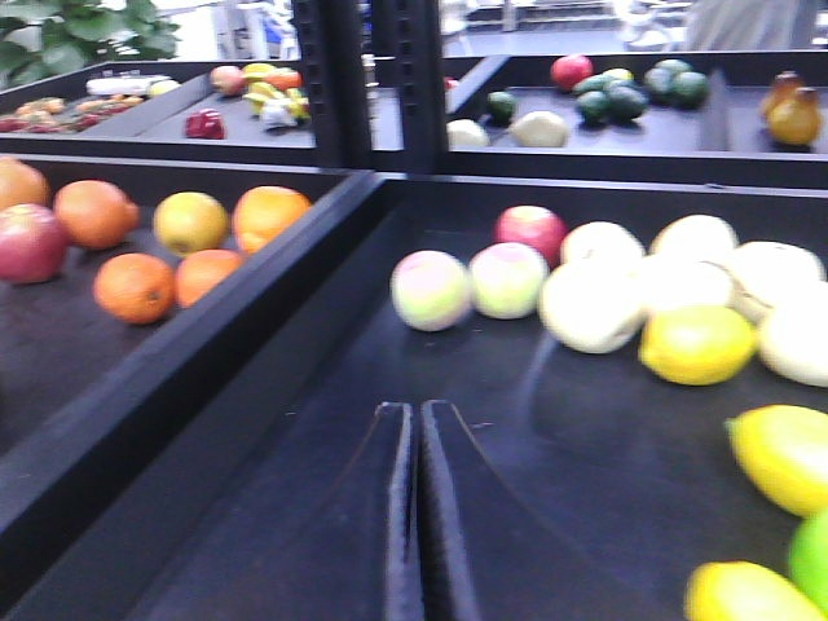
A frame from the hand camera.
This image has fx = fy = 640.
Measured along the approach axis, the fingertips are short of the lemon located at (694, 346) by 35cm.
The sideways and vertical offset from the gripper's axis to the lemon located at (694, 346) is 23cm to the right and 15cm down.
